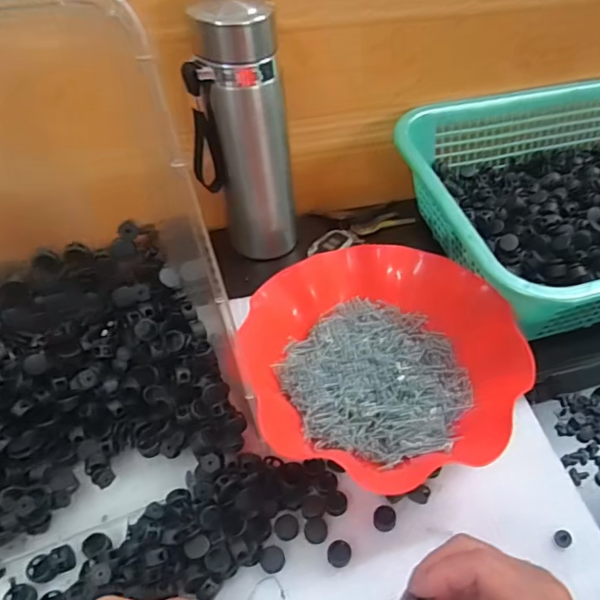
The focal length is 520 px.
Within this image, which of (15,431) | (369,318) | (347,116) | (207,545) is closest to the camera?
(207,545)

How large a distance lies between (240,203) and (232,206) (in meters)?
0.011

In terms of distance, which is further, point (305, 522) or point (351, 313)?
point (351, 313)

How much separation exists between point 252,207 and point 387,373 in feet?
0.763

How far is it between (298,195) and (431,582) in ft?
1.461

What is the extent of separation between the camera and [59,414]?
0.431m

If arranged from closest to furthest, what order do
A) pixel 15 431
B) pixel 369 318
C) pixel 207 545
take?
pixel 207 545 → pixel 15 431 → pixel 369 318

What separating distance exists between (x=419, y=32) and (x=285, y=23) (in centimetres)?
14.0

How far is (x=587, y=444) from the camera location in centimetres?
39.4

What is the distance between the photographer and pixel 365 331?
460mm

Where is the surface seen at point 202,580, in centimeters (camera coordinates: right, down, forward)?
(-6.3, 18.6, 33.4)

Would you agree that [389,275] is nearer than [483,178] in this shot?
Yes

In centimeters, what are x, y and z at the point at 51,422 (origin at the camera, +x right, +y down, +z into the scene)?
(-18.6, 9.8, 42.6)

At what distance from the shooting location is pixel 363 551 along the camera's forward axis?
13.67 inches

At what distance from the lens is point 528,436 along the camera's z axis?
0.395 meters

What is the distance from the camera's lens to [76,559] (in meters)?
0.366

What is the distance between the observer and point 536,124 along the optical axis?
0.608 metres

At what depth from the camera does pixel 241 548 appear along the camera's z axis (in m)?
0.337

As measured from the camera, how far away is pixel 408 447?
373 millimetres

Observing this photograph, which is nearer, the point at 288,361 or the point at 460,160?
the point at 288,361

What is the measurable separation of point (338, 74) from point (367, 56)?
0.115 ft

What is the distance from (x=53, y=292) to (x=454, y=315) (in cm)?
31.6

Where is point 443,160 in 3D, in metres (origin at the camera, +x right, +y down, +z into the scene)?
(0.172, -0.161, 0.609)
